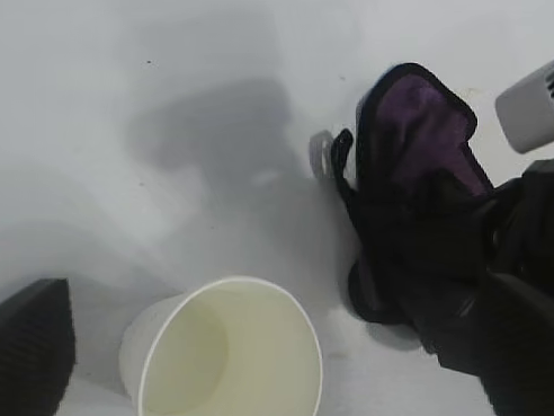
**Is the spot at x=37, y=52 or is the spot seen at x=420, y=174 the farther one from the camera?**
spot seen at x=420, y=174

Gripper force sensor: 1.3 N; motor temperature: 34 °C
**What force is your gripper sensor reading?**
1.3 N

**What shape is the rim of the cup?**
Round

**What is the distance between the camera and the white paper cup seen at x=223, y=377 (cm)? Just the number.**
28

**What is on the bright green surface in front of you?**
The surface is white, not green.

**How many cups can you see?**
You can see one cup.

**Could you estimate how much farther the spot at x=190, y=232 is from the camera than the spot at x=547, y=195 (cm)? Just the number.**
7

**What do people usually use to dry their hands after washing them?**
A towel

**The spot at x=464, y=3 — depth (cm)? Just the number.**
39

